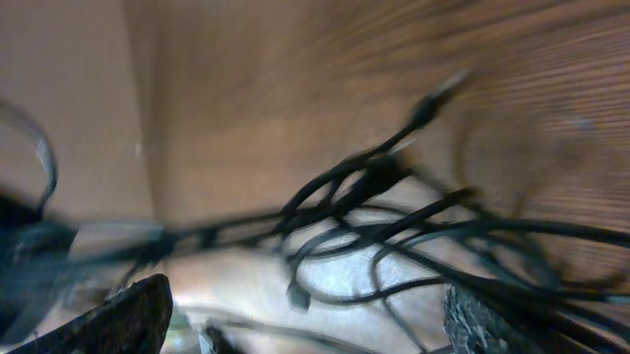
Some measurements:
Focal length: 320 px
Report the point-to-point distance between point column 549, row 193 and point column 138, row 146. Report lengths in inches.
=> 34.4 inches.
What is the Euclidean distance between point column 513, row 278 and point column 100, row 147 in inches?
=> 34.3 inches.
Along the camera's viewing axis, how much farther is point column 110, row 218 than point column 549, row 193 in inches?
=> 25.6 inches.
What is the direct line distance between point column 266, row 115 and point column 110, row 218 in inches?
=> 26.6 inches.
depth of point column 513, row 278
Report lengths in inches.
=> 5.7 inches.
